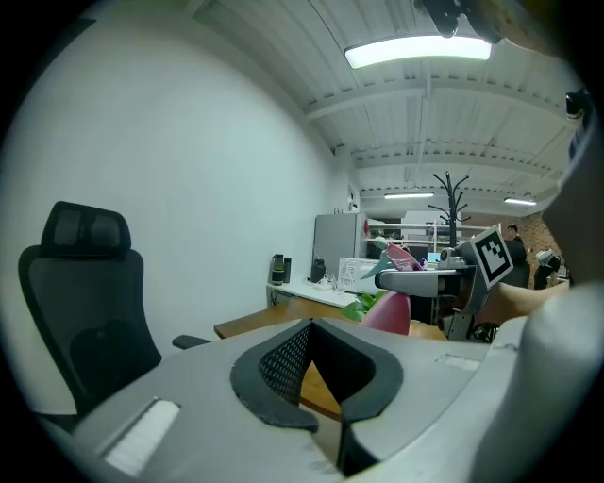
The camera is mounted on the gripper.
the spray bottle near (390,311) range from camera (cm)	15.2
the surface at (386,227) depth value (cm)	377.4
est. distance the surface at (405,221) to the spray bottle near (390,311) (cm)	445.3
the surface at (221,193) depth (cm)	75.1
